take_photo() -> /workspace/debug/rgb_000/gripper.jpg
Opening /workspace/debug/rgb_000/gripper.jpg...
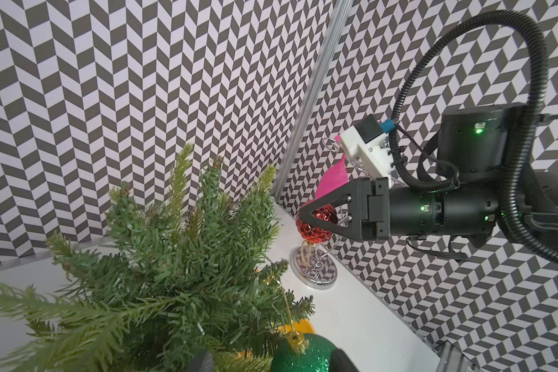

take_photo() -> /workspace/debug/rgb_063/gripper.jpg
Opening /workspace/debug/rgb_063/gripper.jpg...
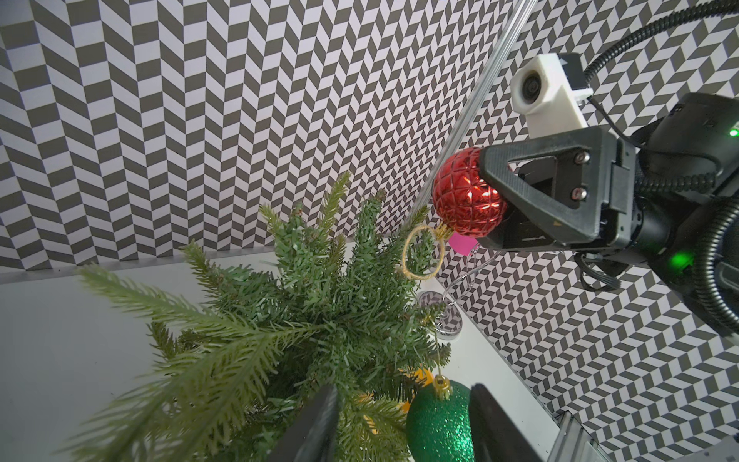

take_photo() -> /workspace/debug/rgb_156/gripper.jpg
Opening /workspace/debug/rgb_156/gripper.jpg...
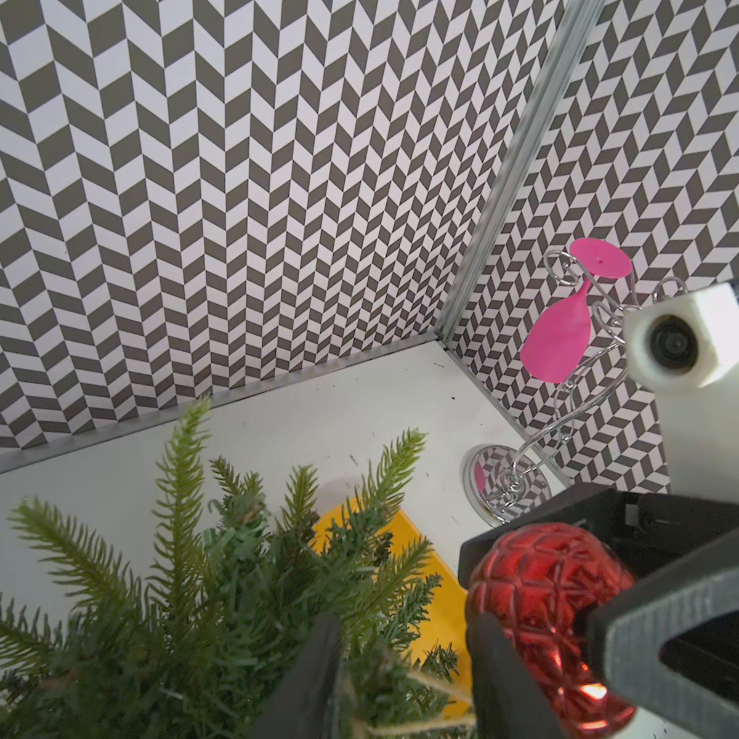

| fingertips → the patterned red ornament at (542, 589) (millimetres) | 44 |
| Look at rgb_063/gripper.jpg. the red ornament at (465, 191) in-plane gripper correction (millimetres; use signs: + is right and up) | [48, 43] |
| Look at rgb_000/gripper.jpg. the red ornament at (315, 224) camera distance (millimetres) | 280 |
